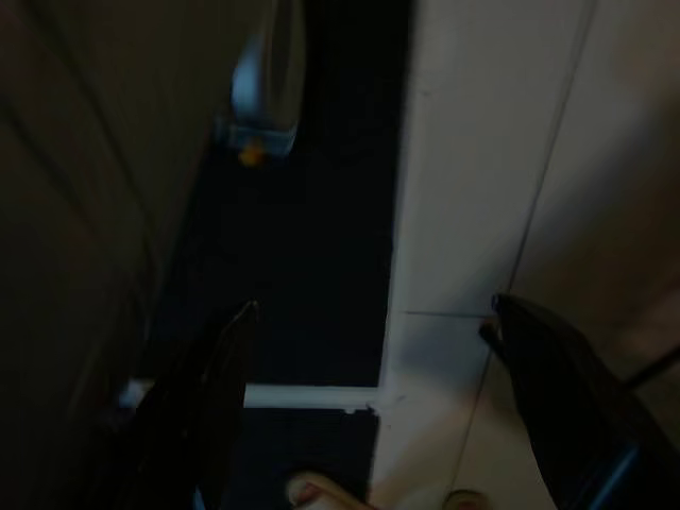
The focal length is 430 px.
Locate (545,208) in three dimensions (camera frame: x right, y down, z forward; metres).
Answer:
(0.328, -0.067, 0.685)

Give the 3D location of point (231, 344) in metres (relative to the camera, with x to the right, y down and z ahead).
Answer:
(-0.023, 0.019, 0.089)

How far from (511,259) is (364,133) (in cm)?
32.3

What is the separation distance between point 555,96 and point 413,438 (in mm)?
660

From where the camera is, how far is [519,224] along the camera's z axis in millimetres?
686

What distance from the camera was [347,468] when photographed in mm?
884

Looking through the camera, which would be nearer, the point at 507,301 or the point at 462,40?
the point at 507,301

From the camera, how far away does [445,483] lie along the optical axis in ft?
2.922

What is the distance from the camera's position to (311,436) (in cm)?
85.5

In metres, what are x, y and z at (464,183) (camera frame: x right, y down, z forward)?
(0.187, -0.101, 0.645)

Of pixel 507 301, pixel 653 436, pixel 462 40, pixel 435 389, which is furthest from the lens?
pixel 435 389

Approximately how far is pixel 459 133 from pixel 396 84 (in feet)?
0.374

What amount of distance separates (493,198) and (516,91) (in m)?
0.154

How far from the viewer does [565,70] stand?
1.952 feet

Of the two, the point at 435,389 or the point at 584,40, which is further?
the point at 435,389

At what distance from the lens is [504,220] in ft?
2.224

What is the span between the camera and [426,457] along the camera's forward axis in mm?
869

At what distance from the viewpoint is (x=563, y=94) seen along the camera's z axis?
1.990 feet

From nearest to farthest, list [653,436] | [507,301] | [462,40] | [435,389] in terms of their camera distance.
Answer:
[653,436]
[507,301]
[462,40]
[435,389]

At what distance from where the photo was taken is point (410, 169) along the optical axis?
0.633 meters

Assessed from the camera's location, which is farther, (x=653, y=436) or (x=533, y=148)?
(x=533, y=148)

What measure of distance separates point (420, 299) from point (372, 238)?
5.44 inches

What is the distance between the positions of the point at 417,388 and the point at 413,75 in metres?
0.544
